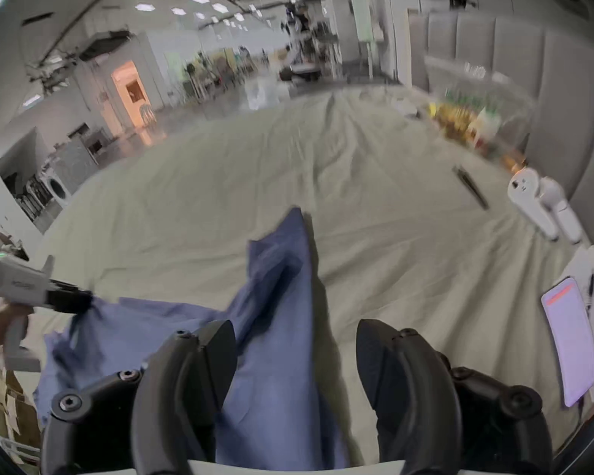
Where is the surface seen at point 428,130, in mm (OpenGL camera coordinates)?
(303, 243, -394)

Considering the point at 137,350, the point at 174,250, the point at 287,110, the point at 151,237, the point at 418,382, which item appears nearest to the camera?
the point at 418,382

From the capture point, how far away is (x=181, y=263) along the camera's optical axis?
287 mm

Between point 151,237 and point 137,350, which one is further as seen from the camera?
point 151,237

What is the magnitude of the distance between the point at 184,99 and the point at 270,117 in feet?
21.979

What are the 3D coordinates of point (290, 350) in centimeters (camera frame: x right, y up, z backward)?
(-0.6, -10.0, -17.4)

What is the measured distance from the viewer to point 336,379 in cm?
16.2

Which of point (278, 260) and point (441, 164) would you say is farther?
point (441, 164)

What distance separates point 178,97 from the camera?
16.296 ft

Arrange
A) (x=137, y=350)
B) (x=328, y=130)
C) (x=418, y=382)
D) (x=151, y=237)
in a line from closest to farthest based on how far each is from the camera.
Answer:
(x=418, y=382)
(x=137, y=350)
(x=151, y=237)
(x=328, y=130)

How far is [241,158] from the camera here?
0.461 metres

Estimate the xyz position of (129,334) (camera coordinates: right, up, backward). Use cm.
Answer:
(-23.1, -13.7, -22.0)

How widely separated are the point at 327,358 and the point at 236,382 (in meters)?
0.089

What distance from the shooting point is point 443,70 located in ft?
0.867

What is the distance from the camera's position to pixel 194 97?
15.788 ft

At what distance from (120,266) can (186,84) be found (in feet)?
23.182

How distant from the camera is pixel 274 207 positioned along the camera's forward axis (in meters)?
0.323

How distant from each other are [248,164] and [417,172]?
0.328m

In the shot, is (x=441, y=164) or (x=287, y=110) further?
(x=287, y=110)

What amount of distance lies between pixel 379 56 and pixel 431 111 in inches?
150.67

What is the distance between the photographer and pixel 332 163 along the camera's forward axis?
1.212 feet

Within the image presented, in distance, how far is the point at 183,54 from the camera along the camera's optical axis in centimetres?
430.5

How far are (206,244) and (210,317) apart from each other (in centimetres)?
11.9
